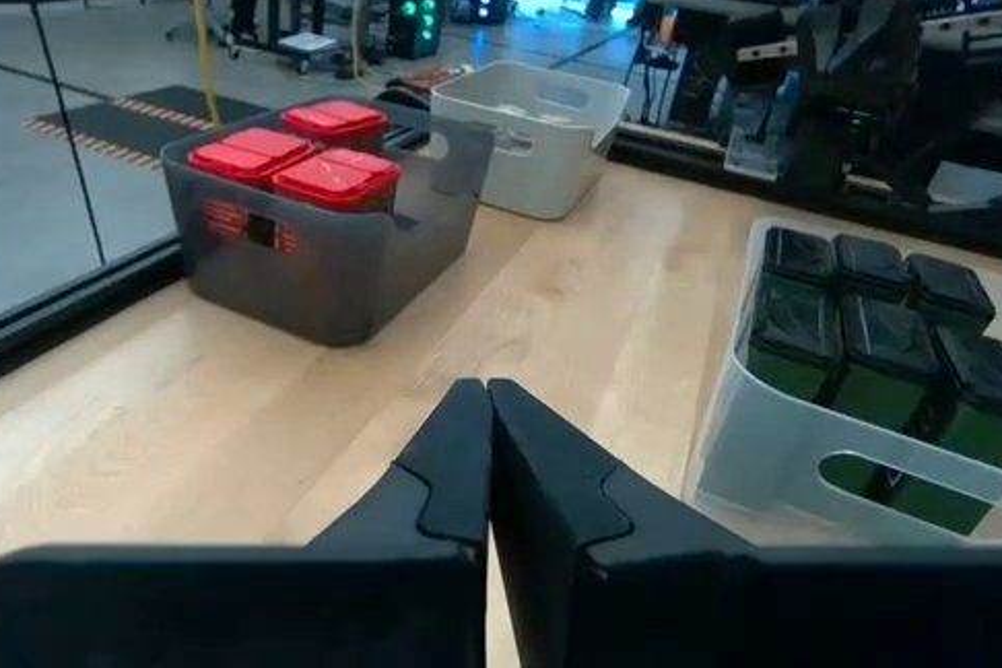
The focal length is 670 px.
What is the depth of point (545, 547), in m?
0.070
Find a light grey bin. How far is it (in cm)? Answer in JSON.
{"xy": [541, 135], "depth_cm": 50.9}
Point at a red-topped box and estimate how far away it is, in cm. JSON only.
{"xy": [339, 122], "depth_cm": 42.8}
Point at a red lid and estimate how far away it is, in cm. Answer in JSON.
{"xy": [320, 182], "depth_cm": 33.1}
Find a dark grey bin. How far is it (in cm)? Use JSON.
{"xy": [324, 289], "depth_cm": 34.1}
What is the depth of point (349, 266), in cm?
33.5
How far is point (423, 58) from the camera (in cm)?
431.5
